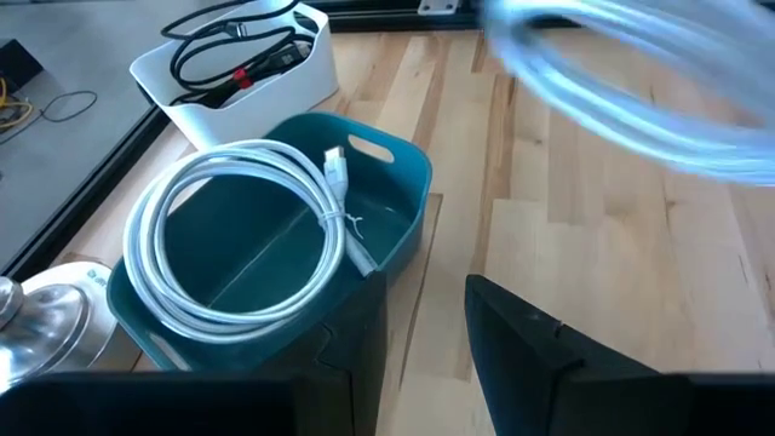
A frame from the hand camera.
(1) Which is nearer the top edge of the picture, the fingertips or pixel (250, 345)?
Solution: the fingertips
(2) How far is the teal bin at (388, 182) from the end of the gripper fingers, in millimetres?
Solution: approx. 223 millimetres
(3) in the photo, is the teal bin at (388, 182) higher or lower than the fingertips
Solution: higher
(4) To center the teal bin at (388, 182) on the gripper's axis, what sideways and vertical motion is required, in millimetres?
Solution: left 13 millimetres and down 25 millimetres
